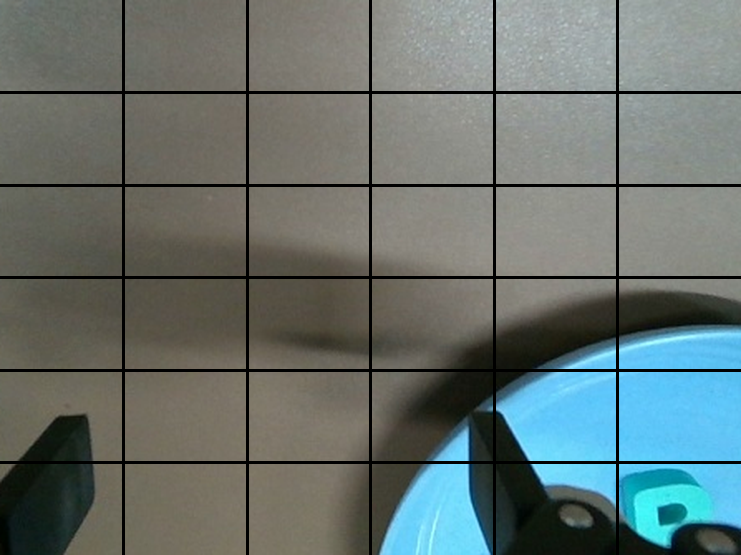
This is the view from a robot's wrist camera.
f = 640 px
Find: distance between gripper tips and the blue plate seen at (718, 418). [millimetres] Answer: 148
